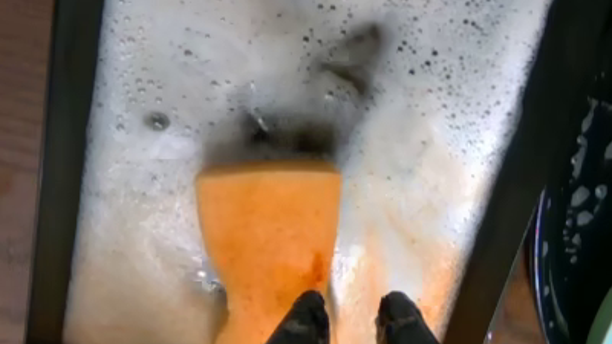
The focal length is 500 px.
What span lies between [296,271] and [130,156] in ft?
0.266

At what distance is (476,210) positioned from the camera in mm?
228

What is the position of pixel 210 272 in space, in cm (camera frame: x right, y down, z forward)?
(-4.2, 4.5, 22.9)

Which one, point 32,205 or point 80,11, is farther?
point 32,205

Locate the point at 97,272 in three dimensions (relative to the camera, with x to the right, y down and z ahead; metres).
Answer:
(-0.089, 0.043, 0.226)

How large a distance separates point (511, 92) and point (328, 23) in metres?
0.086

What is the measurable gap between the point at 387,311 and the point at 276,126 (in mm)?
133

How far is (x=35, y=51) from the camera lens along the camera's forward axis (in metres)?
0.201

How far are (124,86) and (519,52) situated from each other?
0.533 feet

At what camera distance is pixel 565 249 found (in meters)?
0.241

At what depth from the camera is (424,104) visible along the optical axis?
0.209 m

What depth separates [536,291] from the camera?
24.0 cm

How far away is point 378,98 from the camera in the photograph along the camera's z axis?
20.6 centimetres

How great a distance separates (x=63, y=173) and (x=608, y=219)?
252 millimetres

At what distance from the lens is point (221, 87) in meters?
0.200

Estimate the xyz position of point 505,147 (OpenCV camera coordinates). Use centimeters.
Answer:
(9.1, -1.1, 21.8)

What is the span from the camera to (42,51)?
0.201 m

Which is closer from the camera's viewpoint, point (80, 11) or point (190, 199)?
point (80, 11)

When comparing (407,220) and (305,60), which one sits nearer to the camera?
(305,60)

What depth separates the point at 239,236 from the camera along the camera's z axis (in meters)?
0.197

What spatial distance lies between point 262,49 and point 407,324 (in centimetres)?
14.2
